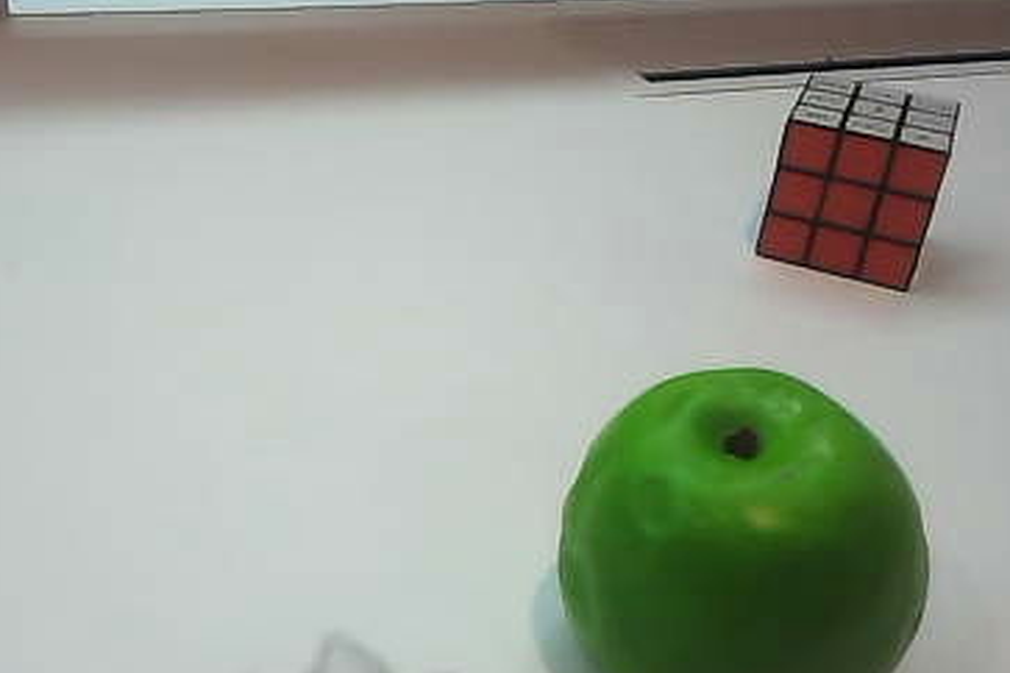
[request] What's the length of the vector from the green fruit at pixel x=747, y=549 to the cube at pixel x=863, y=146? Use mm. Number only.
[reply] 247
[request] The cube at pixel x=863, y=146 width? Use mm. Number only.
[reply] 56
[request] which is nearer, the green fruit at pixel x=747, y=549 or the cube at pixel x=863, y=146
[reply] green fruit
